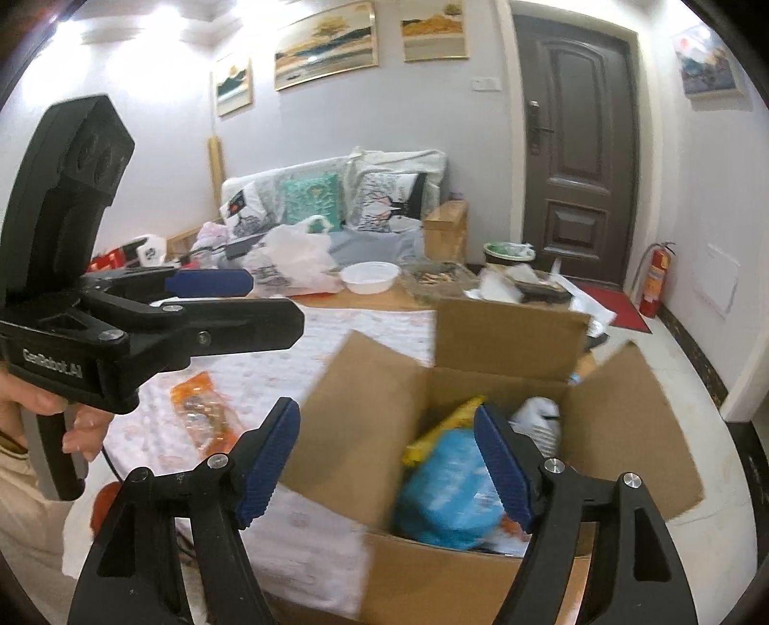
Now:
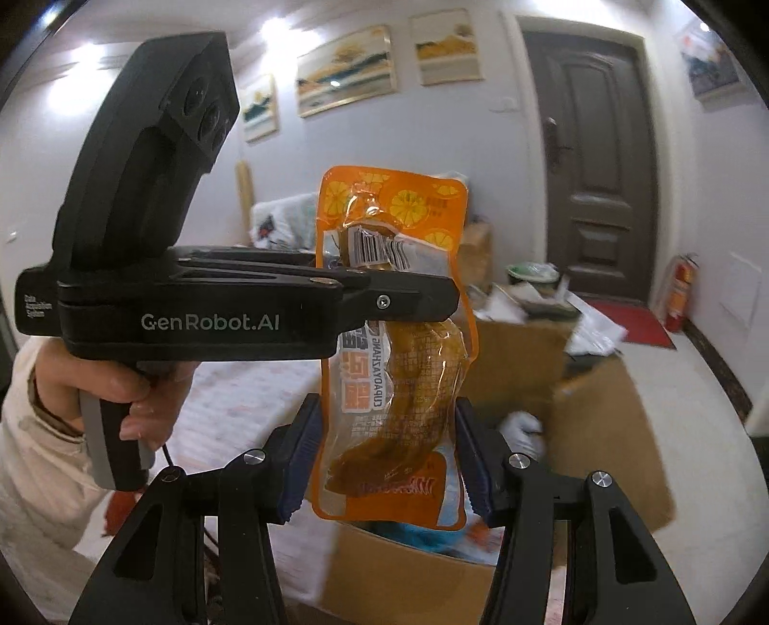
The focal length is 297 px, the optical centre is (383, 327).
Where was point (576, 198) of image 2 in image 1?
[554, 181]
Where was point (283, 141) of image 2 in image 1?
[257, 115]
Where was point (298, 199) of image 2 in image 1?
[271, 173]
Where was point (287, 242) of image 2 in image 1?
[258, 217]
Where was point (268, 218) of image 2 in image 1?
[239, 193]
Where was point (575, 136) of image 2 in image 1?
[557, 120]
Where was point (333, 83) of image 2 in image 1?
[311, 57]
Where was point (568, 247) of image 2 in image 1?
[544, 228]
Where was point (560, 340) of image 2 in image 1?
[582, 325]
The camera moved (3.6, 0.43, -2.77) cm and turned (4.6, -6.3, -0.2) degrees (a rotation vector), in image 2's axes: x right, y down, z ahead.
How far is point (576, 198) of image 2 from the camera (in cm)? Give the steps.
Match in image 1: (554, 181)
Lens distortion: too large to triangulate
Depth ≈ 153.8 cm
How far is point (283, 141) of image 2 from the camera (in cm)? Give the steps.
Match in image 1: (257, 115)
Lens distortion: too large to triangulate
Depth ≈ 194.9 cm
